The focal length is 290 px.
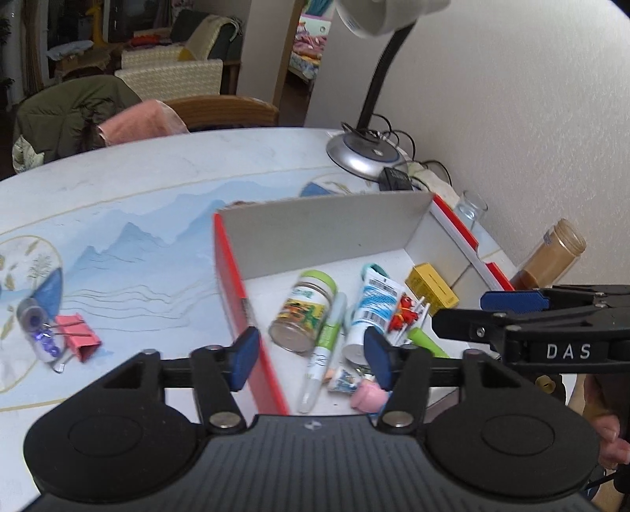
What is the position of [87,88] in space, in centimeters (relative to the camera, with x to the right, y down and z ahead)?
(-81.6, -63.2, 69.1)

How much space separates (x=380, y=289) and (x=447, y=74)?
609 mm

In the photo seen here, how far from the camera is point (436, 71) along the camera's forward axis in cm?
58.8

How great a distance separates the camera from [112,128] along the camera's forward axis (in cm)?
46.4

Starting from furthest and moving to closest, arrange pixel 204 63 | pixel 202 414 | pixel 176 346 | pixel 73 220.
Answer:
pixel 204 63 > pixel 73 220 > pixel 176 346 > pixel 202 414

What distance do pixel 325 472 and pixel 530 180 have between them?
0.667 m

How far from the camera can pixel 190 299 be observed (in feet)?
1.013

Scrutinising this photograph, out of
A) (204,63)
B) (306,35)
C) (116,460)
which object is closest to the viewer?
(116,460)

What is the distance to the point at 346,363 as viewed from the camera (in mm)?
298

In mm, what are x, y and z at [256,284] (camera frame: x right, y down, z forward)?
(-65, 25, 338)

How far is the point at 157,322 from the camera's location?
280 millimetres

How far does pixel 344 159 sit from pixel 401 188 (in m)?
0.137

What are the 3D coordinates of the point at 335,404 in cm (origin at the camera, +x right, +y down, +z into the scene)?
(2.3, 14.0, 26.7)

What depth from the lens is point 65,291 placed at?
10.40 inches

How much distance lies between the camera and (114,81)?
71.6 centimetres

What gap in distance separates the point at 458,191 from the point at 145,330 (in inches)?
27.79

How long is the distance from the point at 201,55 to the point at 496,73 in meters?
1.880

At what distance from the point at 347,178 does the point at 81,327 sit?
490 millimetres

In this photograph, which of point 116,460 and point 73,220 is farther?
point 73,220

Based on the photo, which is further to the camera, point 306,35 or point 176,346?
point 306,35

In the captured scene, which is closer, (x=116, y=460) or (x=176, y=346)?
(x=116, y=460)

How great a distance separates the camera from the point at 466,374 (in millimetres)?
78

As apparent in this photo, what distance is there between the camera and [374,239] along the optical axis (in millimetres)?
386
